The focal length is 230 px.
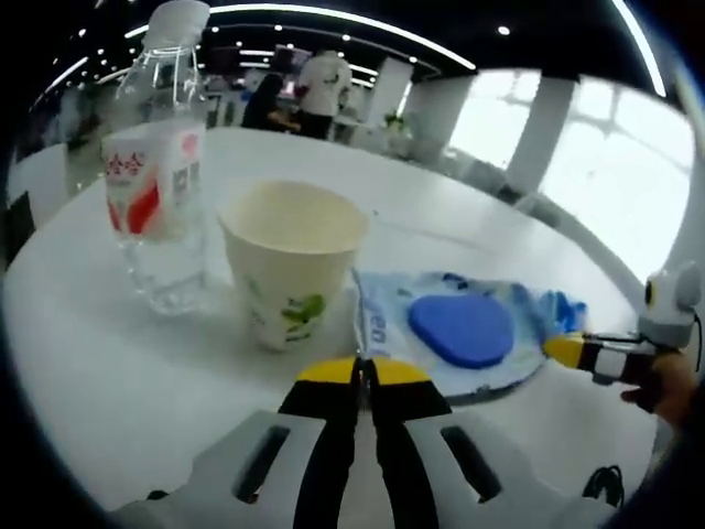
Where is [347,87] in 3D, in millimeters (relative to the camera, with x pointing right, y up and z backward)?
(-149, 1764, -1949)

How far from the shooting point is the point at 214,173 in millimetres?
297

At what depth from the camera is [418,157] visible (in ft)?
8.49

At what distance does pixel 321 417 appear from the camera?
63mm

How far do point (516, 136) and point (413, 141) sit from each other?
4.805 ft

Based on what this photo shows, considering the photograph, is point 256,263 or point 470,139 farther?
point 470,139

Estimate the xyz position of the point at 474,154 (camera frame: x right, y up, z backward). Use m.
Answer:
(1.766, 1.630, -3.124)

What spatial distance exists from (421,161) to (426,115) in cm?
285.9

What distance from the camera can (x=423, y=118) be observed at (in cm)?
456.4

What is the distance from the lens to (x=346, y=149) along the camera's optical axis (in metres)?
0.74

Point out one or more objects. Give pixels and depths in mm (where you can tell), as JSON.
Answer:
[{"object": "pale wipes pack", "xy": [451, 336], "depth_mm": 153}, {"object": "round white table", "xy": [463, 220], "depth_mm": 440}, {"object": "paper cup", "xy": [293, 276], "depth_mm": 84}, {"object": "clear water bottle", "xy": [161, 200]}]

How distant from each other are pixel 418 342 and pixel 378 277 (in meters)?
0.06

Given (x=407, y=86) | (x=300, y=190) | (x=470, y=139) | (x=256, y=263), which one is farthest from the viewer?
(x=407, y=86)

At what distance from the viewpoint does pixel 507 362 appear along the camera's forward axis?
0.15 metres

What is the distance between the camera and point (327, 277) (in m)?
0.09

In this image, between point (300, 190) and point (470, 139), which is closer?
point (300, 190)

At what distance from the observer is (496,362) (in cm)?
14.4

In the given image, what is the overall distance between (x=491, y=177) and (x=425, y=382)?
2.55 metres
